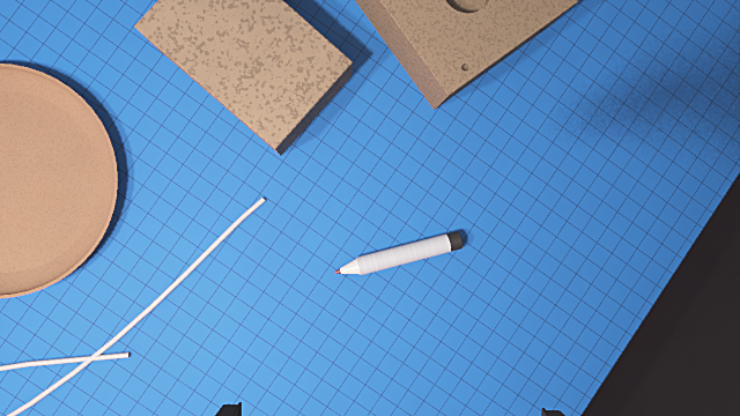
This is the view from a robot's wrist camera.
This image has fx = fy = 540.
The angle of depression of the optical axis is 86°.
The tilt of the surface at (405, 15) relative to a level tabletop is 0°.
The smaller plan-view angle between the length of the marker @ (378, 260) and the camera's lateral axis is 14°.
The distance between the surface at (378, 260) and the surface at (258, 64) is 17.8 centimetres.
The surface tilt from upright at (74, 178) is 90°.
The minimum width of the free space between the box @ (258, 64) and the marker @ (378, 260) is 10.4 centimetres.
